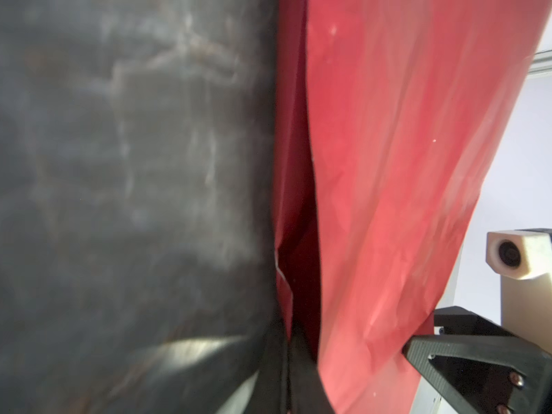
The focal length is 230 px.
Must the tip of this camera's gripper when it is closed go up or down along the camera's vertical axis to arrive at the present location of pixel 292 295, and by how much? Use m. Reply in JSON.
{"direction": "up", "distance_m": 0.020}

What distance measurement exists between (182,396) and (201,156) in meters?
0.069

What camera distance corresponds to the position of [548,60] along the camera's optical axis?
47.8 cm

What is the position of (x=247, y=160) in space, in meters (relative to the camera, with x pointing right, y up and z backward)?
(-0.009, 0.014, -0.076)

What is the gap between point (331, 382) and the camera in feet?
0.382

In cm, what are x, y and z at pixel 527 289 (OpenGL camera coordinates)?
(18.4, -5.7, -16.5)

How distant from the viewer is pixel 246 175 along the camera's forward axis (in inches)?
3.03

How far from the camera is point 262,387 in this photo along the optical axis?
0.207 feet

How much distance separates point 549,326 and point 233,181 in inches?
9.00

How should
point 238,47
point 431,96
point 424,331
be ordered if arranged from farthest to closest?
1. point 424,331
2. point 431,96
3. point 238,47

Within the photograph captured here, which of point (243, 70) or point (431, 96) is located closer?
point (243, 70)

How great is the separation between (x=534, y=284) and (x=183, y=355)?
0.230 meters

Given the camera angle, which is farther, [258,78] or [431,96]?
[431,96]

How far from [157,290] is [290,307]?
44mm

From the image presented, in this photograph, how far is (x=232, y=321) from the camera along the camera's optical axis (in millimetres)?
83

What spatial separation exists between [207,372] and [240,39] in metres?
0.098

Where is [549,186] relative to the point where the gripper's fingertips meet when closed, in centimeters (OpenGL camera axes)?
(59.9, 9.2, -39.6)

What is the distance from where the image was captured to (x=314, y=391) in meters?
0.061

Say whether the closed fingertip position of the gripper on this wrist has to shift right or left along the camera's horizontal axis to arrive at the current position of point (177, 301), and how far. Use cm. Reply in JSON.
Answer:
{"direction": "left", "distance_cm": 3.0}

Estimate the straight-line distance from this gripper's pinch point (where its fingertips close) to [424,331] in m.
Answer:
0.139

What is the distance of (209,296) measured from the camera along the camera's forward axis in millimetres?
75

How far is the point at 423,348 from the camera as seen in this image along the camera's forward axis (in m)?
0.161

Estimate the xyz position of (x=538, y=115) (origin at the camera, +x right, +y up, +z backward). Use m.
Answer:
(0.590, 0.193, -0.500)

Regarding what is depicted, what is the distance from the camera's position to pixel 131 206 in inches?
2.22

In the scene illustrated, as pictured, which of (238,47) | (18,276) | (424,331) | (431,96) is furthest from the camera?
(424,331)

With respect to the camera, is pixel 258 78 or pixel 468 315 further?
pixel 468 315

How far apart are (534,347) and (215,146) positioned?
21.9 centimetres
